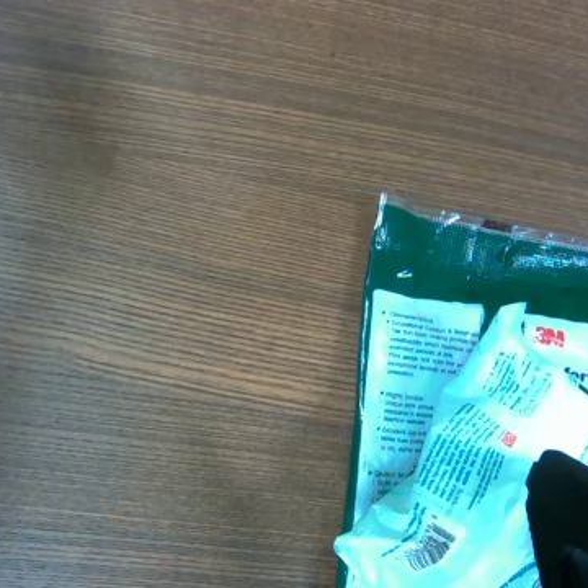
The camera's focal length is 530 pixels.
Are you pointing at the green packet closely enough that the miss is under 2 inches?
no
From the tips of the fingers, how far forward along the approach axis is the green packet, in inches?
About 6.2 inches along the axis.
